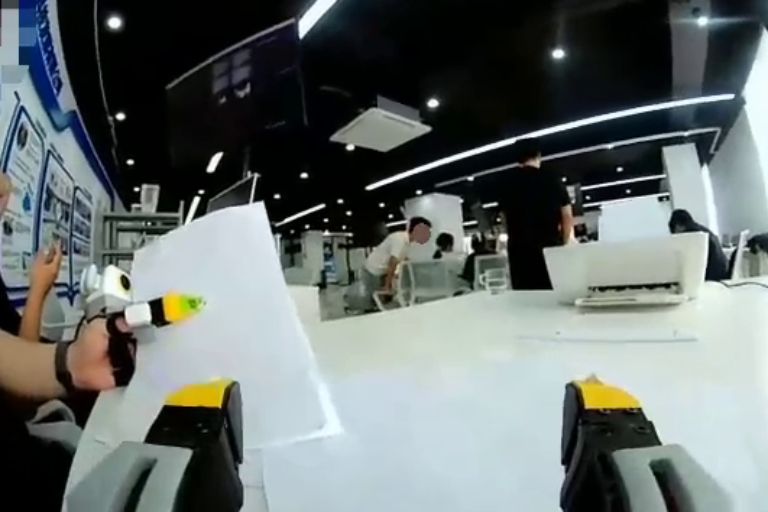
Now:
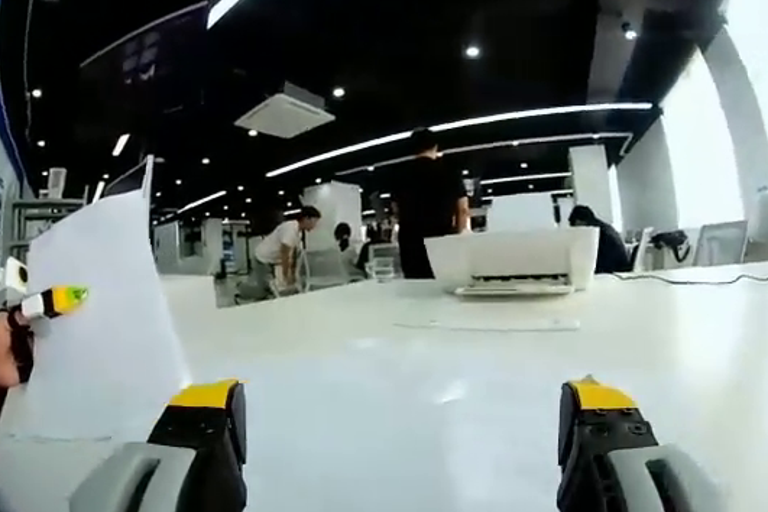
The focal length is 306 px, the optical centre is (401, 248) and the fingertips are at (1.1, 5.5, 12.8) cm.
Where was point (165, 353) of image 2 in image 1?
[292, 364]
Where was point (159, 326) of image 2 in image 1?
[286, 336]
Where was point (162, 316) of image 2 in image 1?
[291, 326]
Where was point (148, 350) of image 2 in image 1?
[272, 363]
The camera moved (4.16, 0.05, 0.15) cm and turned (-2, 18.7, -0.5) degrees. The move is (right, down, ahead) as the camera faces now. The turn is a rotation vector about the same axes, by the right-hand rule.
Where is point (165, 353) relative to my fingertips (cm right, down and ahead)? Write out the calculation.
In image 1: (292, 364)
Lens distortion: too large to triangulate
Depth by eye ≈ 19.1 cm
Right of the camera ≈ -20.1 cm
Down from the camera ≈ 8.9 cm
From the fingertips = (right, down, depth) - fingertips = (-20.1, 8.9, 19.1) - (1.1, 5.5, 12.8) = (-21.2, 3.4, 6.3) cm
Would the fingertips close on that exact spot? no
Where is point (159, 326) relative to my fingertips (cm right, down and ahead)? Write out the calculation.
In image 1: (286, 336)
Lens distortion: too large to triangulate
Depth by eye ≈ 20.6 cm
Right of the camera ≈ -21.9 cm
Down from the camera ≈ 7.0 cm
From the fingertips = (right, down, depth) - fingertips = (-21.9, 7.0, 20.6) - (1.1, 5.5, 12.8) = (-23.0, 1.5, 7.8) cm
Would the fingertips close on that exact spot? no
